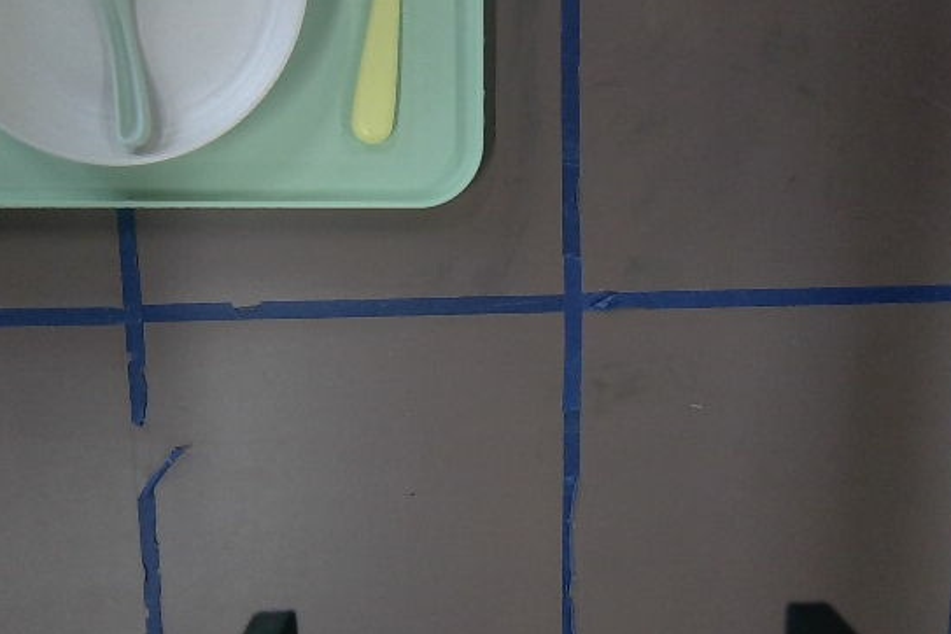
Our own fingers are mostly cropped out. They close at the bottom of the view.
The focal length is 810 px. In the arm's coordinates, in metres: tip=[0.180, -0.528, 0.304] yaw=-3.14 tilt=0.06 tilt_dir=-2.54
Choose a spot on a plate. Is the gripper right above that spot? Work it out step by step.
Plate: at (211, 35)
Where the gripper would land: (477, 398)
Offset right in the image ≈ -0.137 m
Offset up in the image ≈ 0.198 m
Image right, in the arm's axes = (cos(yaw), sin(yaw)) = (cos(-3.14), sin(-3.14)) = (-1.000, -0.002)
Image up, in the arm's axes = (-sin(yaw), cos(yaw)) = (0.002, -1.000)
Move = offset right × image right + offset up × image up = -0.137 × (-1.000, -0.002) + 0.198 × (0.002, -1.000) = (0.137, -0.198) m
New position = tip + move = (0.180, -0.528) + (0.137, -0.198) = (0.317, -0.726) m
Length of the move = √(0.137² + (-0.198)²) = 0.241 m
Lined up (within 0.02 m)? 0.241 ≥ 0.02, so no
